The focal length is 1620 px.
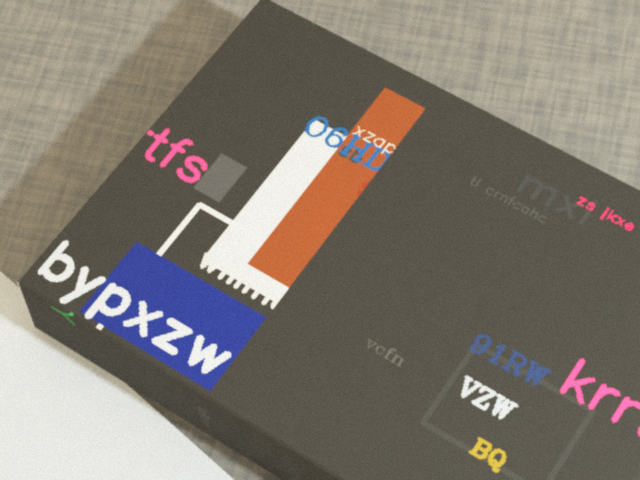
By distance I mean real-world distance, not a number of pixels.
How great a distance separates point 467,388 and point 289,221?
8.7cm

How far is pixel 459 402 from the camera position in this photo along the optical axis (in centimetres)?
52.3

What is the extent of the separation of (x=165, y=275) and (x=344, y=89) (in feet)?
0.32

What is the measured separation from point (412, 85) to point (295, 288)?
93mm

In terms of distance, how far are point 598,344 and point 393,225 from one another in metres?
0.08

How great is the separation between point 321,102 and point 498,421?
5.44 inches

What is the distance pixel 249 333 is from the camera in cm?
53.8

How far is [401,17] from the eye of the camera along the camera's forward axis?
64.7 centimetres

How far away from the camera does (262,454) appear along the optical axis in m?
0.54

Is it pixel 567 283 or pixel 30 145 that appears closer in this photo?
pixel 567 283

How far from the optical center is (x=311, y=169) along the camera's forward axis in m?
0.57

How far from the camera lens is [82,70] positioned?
0.64 meters

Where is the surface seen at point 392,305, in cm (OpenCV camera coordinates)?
(2.4, 2.2, 54.2)

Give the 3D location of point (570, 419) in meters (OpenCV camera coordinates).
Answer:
(0.080, 0.058, 0.519)

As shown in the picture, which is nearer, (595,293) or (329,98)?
(595,293)

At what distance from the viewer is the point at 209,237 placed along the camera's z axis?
1.826 ft

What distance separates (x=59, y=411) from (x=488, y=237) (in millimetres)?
160

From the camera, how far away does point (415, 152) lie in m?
0.57

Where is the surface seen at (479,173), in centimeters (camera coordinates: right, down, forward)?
(5.6, -2.3, 56.8)

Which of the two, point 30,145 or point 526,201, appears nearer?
point 526,201

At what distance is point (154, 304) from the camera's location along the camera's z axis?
21.41 inches
